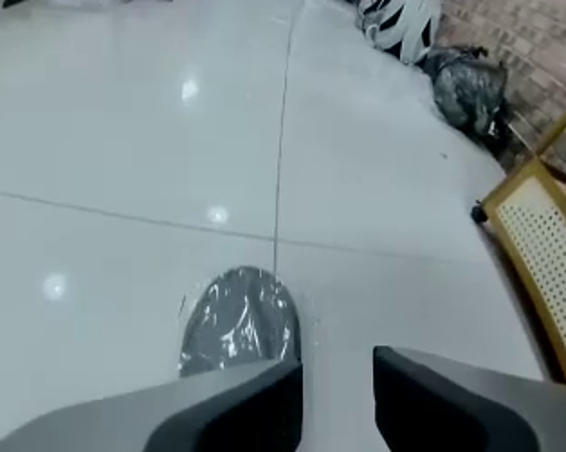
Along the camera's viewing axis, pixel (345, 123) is 0.595 m out.
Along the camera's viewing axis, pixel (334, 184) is 0.447 m out.
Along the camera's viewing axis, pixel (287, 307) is 0.267 m out.
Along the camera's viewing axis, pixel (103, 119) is 0.416 m out.
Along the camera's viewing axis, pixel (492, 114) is 0.702 m out.
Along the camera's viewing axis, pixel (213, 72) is 0.592 m out.
